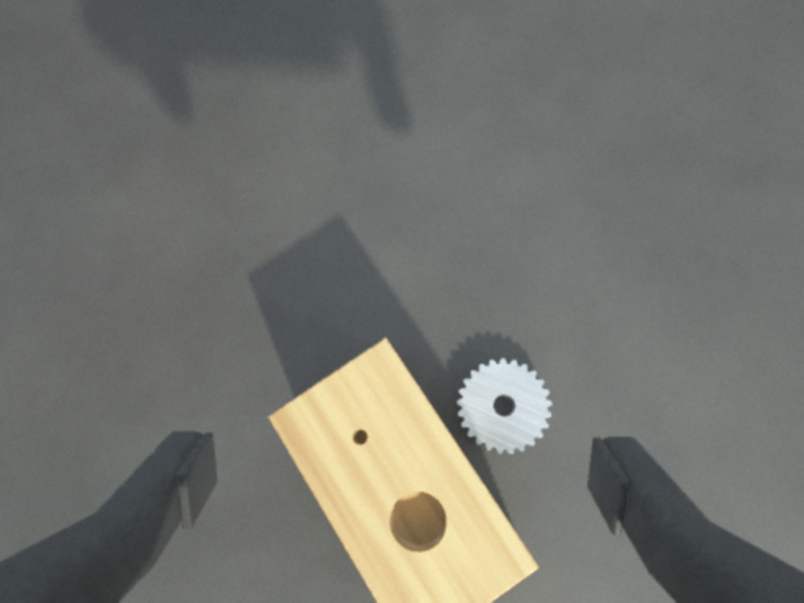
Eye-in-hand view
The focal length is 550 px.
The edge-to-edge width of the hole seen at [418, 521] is 1.7 cm.
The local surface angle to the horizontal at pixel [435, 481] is 0 degrees.
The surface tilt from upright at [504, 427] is 90 degrees.
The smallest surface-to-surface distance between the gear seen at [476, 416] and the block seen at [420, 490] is 0.6 cm.
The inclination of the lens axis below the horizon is 77 degrees.
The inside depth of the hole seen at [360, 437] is 0.7 cm.
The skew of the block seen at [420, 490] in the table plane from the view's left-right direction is 56 degrees.
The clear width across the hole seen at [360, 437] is 0.5 cm.
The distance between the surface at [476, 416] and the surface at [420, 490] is 4.7 cm.
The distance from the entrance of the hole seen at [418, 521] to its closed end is 1.1 cm.
